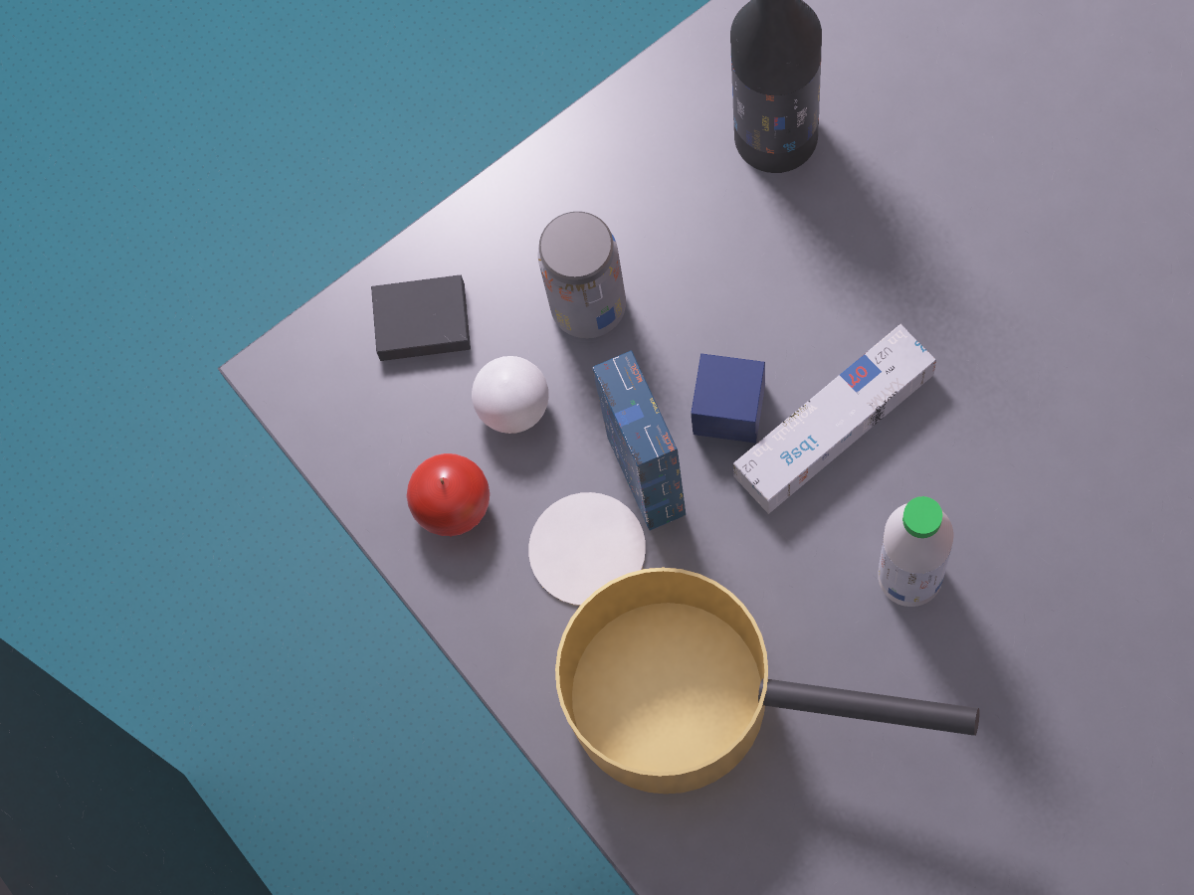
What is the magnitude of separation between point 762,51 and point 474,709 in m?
1.24

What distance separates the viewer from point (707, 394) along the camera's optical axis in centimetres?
192.0

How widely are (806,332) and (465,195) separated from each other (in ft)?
1.10

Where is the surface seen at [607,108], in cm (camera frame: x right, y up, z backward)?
(1.0, 31.0, -207.5)

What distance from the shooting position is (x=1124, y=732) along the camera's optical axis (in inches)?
73.11

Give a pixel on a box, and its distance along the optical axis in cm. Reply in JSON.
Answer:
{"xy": [420, 317], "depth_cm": 199.8}

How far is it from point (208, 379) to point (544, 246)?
1246 millimetres

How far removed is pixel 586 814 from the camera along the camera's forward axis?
6.130 feet

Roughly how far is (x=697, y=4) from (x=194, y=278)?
0.80 m

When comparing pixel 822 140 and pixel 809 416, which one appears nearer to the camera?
pixel 809 416

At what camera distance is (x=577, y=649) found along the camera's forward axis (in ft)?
6.18

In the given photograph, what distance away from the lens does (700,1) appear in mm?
3165

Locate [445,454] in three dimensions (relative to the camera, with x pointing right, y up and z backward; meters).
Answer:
(-0.129, -0.006, -1.924)

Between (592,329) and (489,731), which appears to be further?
(489,731)

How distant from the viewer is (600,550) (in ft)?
6.35

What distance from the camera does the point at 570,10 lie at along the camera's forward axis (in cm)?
317.6

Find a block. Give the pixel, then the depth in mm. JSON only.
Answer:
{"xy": [728, 398], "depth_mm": 1917}

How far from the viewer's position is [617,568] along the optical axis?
6.332ft

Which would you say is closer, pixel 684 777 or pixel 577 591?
pixel 684 777
